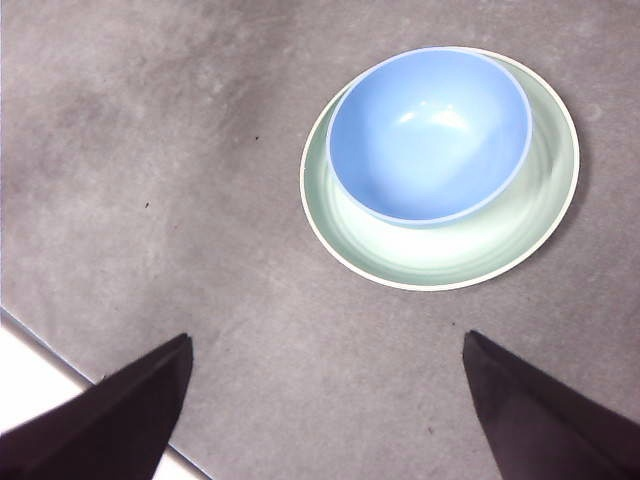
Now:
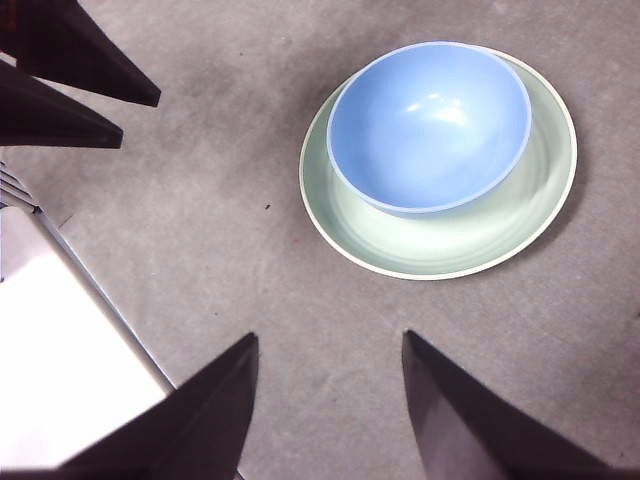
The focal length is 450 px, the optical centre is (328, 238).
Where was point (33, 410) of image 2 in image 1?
out of view
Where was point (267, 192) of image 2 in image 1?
[145, 193]
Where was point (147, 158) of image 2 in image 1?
[35, 191]
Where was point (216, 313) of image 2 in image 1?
[116, 307]
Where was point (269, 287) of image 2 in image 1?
[159, 272]
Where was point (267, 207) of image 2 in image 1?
[147, 205]
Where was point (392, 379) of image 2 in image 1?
[271, 318]
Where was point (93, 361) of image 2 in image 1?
[15, 379]
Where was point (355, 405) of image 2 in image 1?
[245, 348]
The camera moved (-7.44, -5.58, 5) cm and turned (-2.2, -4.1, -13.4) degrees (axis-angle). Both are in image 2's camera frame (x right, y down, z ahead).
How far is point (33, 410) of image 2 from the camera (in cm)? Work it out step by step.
Match in image 1: out of view, so can't triangulate
Estimated depth ≈ 37.1 cm
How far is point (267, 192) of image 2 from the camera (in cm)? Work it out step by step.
Match in image 1: (145, 193)
Lens distortion: small
Without the rotation = (145, 193) rotated by (2.2, 4.1, 13.4) degrees = (197, 140)
Parallax in x = 197 - 267 = -70 px
Pixels from centre = 197 - 328 = -131 px
Depth = (focal length · move right - pixels from centre · move ahead) / parallax = (450 · (-7.44) - (-131) · 5) / (-70) = (-3348 - (-655)) / (-70) = -2693 / (-70) = 38.5 cm
